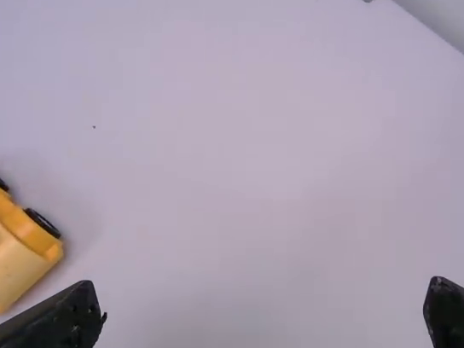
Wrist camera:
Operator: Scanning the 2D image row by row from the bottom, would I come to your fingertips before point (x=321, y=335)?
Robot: No
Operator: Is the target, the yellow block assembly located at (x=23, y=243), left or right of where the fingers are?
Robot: Left
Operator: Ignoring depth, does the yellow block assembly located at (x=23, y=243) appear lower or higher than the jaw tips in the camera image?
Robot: Higher
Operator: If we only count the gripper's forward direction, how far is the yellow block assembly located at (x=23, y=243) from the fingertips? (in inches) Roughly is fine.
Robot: 3 in
